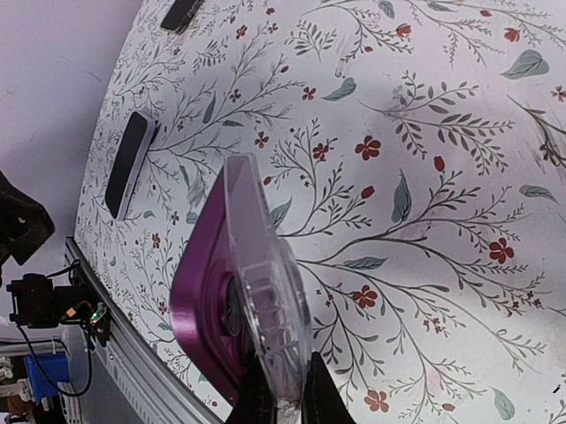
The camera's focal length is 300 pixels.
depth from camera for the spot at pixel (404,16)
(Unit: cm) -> ~17.6 cm.
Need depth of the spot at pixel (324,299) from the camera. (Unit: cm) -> ~19.8 cm.
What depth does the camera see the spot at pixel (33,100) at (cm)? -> ~44.0 cm.
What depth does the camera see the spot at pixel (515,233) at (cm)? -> ~13.2 cm.
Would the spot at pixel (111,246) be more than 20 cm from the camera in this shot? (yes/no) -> Yes.
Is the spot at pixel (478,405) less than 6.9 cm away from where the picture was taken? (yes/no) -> No.
